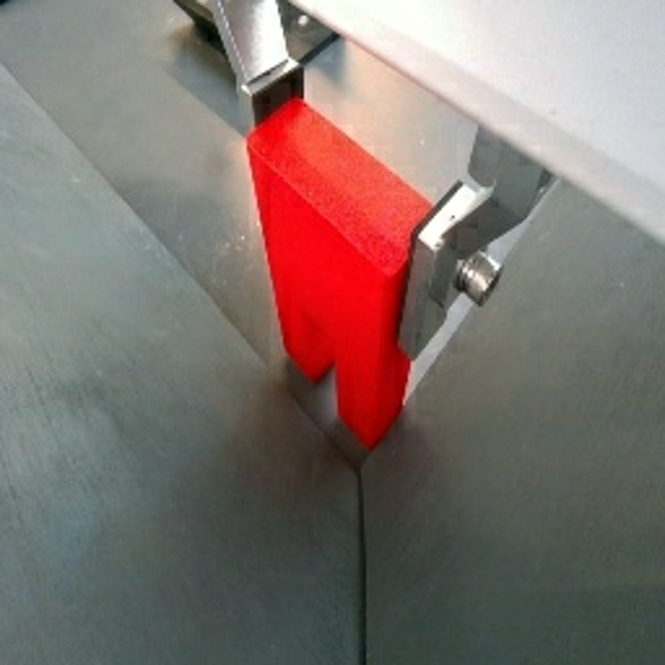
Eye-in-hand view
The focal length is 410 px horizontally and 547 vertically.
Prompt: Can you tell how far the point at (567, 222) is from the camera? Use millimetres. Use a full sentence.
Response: The distance between the lens and the point at (567, 222) is 213 mm.

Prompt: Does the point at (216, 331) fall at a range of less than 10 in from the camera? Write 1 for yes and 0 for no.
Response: 1

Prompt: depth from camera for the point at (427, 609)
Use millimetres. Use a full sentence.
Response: The point at (427, 609) has a depth from the camera of 114 mm.

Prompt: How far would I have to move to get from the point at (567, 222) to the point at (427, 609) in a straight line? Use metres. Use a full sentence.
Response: In the real scene, the point at (567, 222) and the point at (427, 609) are separated by 0.174 m, point to point.

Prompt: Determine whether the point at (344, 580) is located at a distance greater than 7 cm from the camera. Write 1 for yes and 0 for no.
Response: 1

